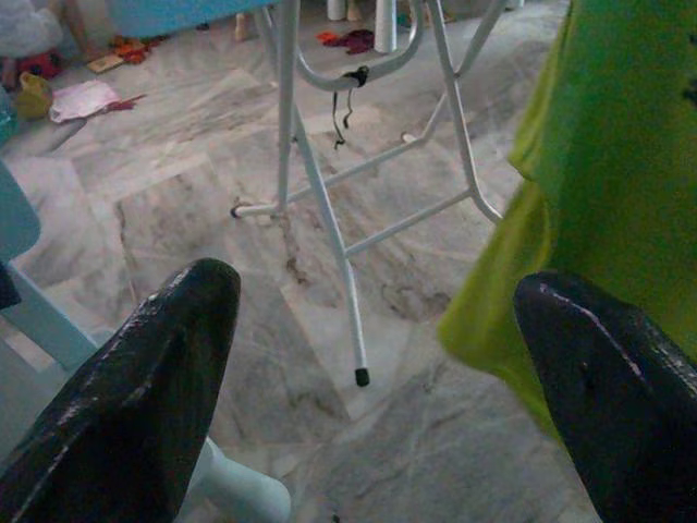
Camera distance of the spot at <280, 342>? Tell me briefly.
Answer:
Approximately 933 millimeters.
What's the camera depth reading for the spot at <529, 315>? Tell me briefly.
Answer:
The spot at <529, 315> sits about 94 millimeters away.
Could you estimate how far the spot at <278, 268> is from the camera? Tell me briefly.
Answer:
It's about 1065 millimeters away.
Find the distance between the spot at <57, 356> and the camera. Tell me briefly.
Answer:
Approximately 599 millimeters.
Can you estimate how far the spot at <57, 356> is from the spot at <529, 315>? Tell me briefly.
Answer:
They're about 683 millimeters apart.
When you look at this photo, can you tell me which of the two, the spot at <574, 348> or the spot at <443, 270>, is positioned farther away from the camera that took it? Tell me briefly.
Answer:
That would be the spot at <443, 270>.
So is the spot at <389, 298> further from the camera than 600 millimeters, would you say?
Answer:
yes
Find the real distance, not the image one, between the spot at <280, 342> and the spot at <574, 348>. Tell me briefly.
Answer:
Somewhere around 892 millimeters.
